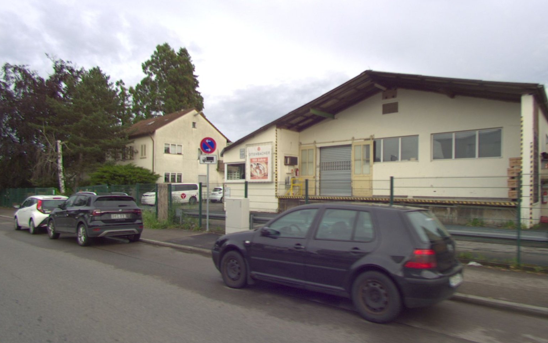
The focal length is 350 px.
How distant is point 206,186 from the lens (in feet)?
124

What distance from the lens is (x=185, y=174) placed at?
35927mm

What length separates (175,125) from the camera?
116ft

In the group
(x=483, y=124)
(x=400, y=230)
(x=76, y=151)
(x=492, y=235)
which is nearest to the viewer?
(x=400, y=230)

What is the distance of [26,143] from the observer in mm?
36952

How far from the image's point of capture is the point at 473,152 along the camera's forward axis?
1542 centimetres

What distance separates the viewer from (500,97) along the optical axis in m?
14.5

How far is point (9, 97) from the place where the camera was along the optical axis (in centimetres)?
3438

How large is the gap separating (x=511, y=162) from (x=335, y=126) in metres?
9.07

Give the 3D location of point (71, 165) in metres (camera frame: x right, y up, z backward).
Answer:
(-21.99, 0.58, -39.23)

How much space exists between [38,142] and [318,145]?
101 ft

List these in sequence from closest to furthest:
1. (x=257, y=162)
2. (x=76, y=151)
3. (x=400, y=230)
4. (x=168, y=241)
1. (x=400, y=230)
2. (x=168, y=241)
3. (x=257, y=162)
4. (x=76, y=151)

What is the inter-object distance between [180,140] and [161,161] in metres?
2.96

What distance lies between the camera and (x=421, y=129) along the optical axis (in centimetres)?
1688

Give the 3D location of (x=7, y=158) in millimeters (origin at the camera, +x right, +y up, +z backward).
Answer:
(-23278, 1053, -31735)

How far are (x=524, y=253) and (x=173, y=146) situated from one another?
31877mm

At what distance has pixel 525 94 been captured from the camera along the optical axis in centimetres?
1239

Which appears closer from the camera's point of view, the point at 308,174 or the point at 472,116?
the point at 472,116

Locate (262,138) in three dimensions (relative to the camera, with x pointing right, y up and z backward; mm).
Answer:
(-673, 1883, -21152)

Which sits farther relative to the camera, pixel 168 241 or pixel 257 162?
pixel 257 162

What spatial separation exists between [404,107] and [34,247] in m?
16.1

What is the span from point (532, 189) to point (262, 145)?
44.2ft

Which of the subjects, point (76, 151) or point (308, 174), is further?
point (76, 151)
